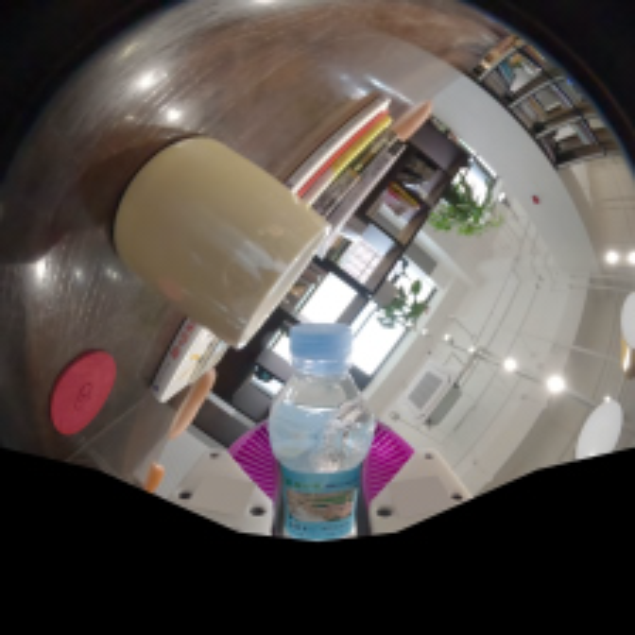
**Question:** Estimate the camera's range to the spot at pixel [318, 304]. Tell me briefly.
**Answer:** Roughly 5.75 m.

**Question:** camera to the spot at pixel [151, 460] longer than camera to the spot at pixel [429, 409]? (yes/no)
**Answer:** no

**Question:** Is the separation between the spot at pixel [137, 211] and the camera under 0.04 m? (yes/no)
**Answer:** no

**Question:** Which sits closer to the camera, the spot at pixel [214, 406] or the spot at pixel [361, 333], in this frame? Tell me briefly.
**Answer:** The spot at pixel [214, 406] is the nearer one.

